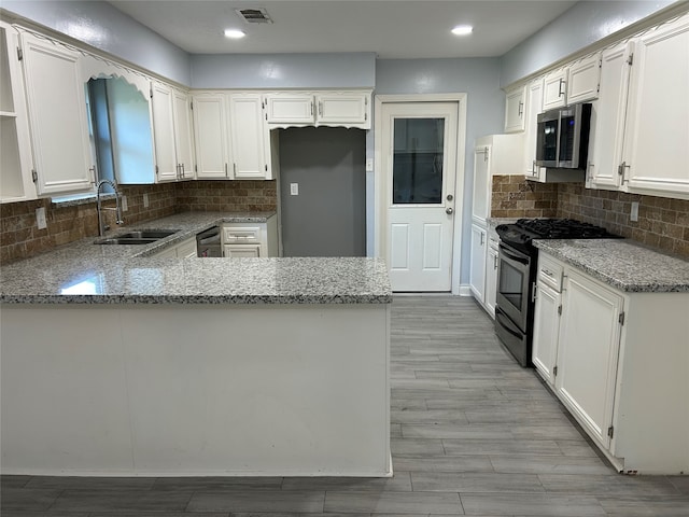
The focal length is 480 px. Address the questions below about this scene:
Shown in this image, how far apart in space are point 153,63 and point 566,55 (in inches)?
120

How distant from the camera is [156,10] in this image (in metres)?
3.21

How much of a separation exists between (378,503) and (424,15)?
121 inches

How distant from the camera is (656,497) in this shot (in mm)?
2088

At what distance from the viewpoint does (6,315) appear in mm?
2078

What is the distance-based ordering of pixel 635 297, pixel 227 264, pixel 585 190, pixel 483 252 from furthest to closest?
pixel 483 252
pixel 585 190
pixel 227 264
pixel 635 297

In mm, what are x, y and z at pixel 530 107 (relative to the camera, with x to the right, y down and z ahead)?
(1590, -1295, 4102)

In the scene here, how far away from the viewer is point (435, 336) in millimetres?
3996

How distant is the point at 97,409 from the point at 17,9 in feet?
6.16

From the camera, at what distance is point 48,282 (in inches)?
85.8

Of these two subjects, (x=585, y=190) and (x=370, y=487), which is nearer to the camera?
(x=370, y=487)

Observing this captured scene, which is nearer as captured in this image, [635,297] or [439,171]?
[635,297]

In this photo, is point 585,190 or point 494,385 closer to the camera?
point 494,385

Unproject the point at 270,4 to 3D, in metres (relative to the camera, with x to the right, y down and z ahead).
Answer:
(-0.48, -1.64, 3.09)

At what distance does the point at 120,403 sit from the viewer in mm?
2172

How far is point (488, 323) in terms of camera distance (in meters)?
4.29

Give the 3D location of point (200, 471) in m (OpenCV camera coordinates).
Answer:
(-0.67, 0.99, 2.23)

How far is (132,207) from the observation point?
4.07m

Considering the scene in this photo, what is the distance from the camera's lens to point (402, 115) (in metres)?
4.99

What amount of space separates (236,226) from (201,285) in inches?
102

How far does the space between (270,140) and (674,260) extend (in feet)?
11.5

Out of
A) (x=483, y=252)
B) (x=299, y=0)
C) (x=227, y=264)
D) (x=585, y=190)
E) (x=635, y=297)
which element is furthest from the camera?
(x=483, y=252)

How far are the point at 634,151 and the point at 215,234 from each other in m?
3.25
